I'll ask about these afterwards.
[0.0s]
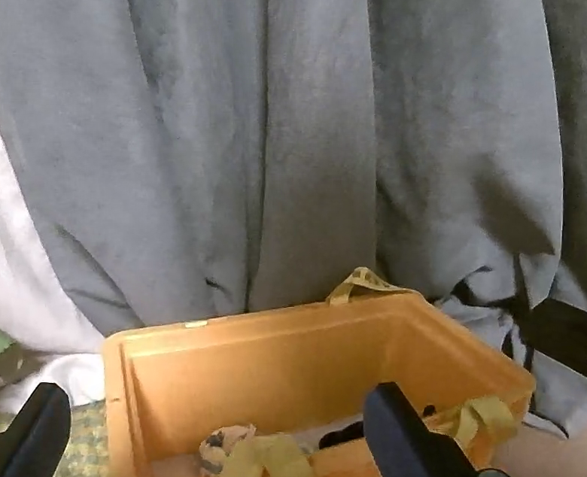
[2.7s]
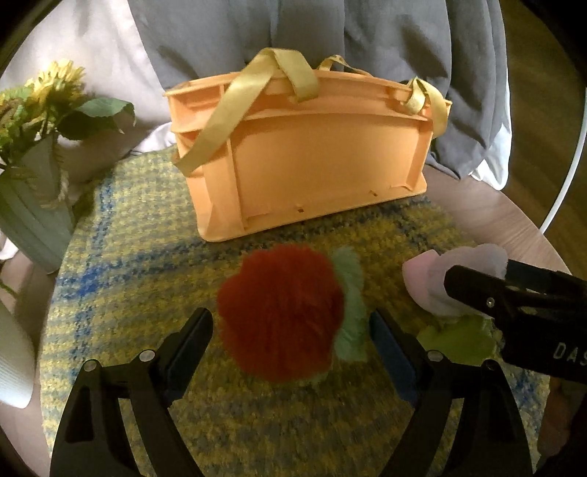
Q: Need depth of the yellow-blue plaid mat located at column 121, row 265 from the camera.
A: I'd estimate 18 cm.
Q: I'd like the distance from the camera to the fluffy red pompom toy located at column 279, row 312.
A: Approximately 10 cm.
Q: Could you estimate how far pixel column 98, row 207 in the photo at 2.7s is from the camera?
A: Close to 24 cm.
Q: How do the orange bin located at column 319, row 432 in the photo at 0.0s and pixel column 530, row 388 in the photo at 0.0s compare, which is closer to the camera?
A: It's pixel column 530, row 388 in the photo at 0.0s.
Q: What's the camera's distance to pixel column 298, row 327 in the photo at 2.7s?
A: It's roughly 10 cm from the lens.
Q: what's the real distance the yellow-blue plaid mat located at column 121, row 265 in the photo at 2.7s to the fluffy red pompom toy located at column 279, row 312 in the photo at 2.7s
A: Straight line: 19 cm.
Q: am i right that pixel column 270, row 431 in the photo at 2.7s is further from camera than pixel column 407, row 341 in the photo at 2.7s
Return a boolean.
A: true
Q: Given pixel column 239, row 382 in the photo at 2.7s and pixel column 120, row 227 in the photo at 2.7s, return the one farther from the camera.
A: Pixel column 120, row 227 in the photo at 2.7s.
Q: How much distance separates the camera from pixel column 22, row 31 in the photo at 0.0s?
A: The depth is 29 cm.
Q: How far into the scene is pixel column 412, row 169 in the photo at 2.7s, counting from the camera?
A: Close to 24 cm.
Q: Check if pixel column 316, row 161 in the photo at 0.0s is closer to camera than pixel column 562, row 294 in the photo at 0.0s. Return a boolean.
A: true
